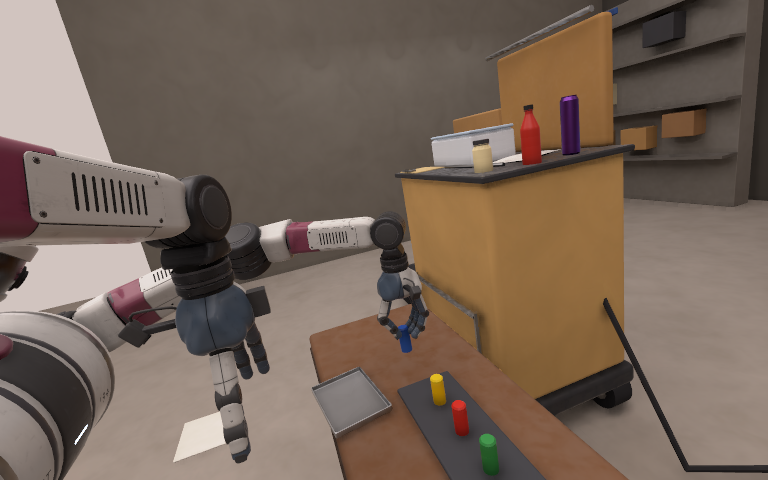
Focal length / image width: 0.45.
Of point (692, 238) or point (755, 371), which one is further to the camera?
point (692, 238)

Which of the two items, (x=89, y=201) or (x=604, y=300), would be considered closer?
(x=89, y=201)

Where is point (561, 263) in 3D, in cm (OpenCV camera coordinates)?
(68.6, 9.1, 139.6)

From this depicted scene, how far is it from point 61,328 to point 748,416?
230.7 centimetres

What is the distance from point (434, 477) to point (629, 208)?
5.324m

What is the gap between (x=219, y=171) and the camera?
13.783ft

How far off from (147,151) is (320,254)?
2.248m

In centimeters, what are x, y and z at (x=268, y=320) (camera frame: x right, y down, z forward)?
(-105.5, 73.5, 329.8)

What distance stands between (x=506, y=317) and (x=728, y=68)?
4.607 meters

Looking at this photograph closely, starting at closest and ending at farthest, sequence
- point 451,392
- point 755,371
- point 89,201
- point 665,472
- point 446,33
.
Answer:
point 89,201 → point 451,392 → point 665,472 → point 755,371 → point 446,33

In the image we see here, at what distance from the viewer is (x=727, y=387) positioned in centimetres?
167.6

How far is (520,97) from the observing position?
6.030 feet

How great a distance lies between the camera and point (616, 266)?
58.72 inches

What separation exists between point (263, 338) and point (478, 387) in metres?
2.533

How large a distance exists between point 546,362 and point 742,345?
133.4 cm

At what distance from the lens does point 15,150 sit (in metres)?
0.205

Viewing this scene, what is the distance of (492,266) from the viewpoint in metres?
1.313

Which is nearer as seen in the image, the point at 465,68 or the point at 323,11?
the point at 323,11

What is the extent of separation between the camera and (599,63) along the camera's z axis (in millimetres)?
1395

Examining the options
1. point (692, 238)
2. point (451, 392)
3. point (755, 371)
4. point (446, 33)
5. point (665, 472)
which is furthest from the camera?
point (446, 33)

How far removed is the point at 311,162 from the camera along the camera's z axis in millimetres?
4505

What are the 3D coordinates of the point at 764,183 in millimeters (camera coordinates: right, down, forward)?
(4343, -645, 4122)

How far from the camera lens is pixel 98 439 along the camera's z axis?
2.089 metres
